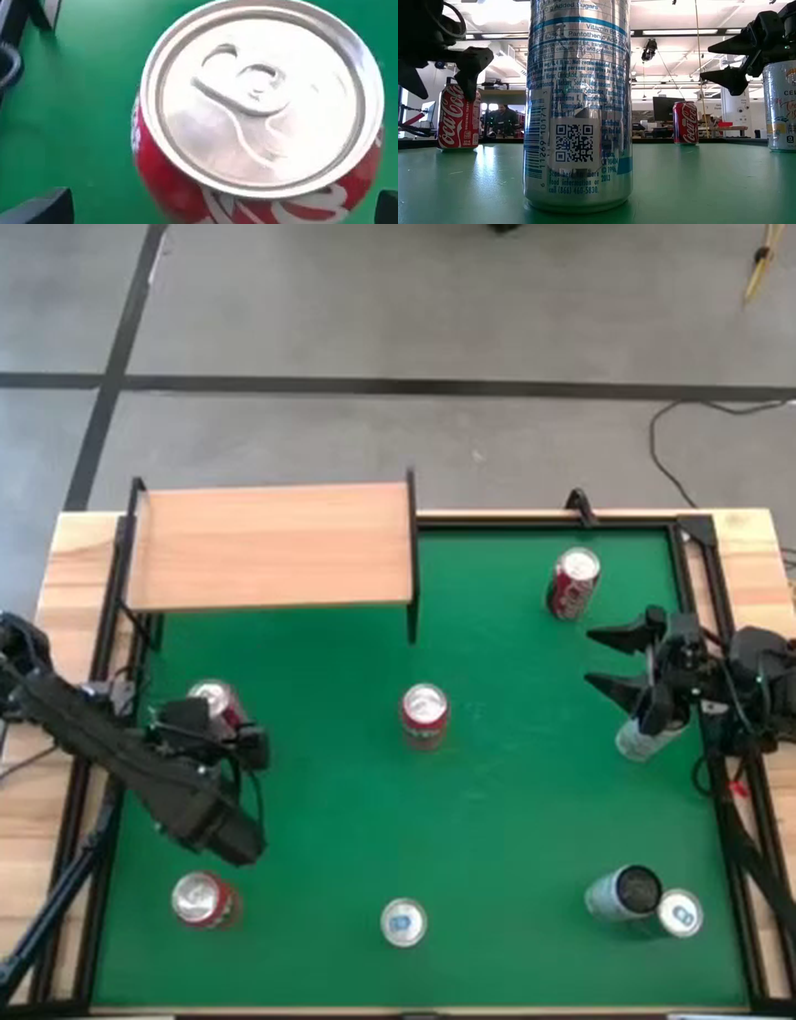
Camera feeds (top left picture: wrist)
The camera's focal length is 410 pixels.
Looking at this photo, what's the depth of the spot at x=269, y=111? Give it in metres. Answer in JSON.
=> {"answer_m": 0.088}
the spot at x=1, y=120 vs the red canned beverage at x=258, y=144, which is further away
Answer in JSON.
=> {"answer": "spot at x=1, y=120"}
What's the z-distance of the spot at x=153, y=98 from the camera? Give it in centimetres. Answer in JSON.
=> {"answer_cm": 9.3}
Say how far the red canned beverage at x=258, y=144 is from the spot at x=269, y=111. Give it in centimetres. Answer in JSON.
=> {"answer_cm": 0.7}
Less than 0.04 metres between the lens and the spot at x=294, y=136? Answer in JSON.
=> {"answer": false}
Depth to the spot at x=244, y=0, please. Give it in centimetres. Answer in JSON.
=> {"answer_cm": 10.4}
